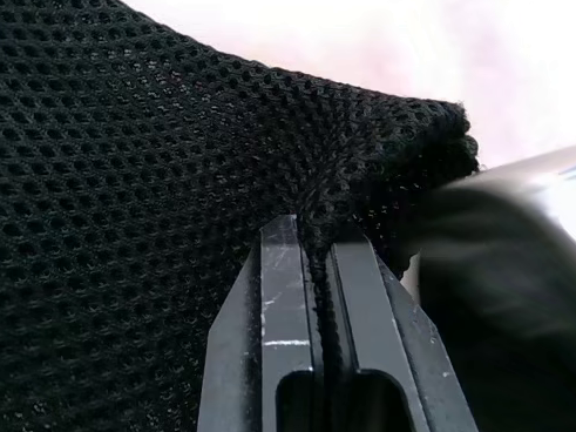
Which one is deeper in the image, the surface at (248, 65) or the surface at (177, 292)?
the surface at (248, 65)
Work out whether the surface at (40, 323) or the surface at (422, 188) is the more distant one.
the surface at (422, 188)
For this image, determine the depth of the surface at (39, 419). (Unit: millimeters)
79 mm
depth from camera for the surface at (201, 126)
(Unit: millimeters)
108 mm
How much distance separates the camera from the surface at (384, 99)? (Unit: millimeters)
109 mm
